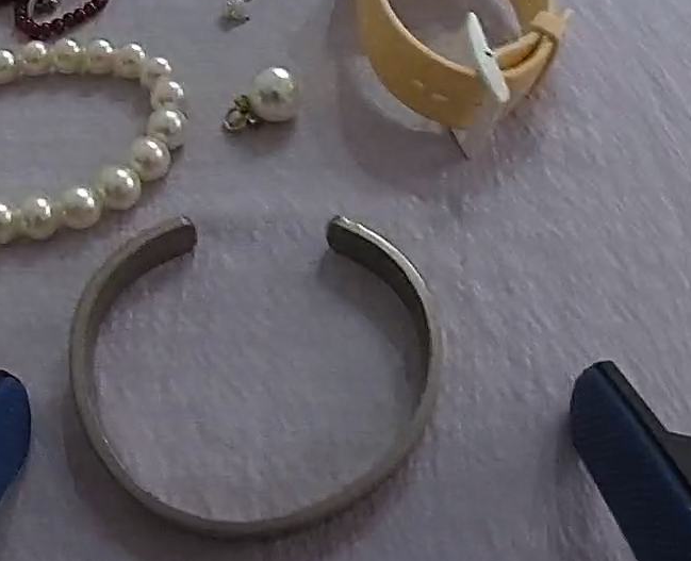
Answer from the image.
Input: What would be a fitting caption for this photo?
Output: Jewellery laid out on pale cloth
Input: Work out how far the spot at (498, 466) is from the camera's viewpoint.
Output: about 0.114 metres
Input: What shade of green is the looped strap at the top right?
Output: It's yellow-orange, not green
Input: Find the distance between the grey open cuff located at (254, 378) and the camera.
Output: about 0.121 metres
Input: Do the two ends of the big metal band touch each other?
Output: No, there is a gap between its ends.
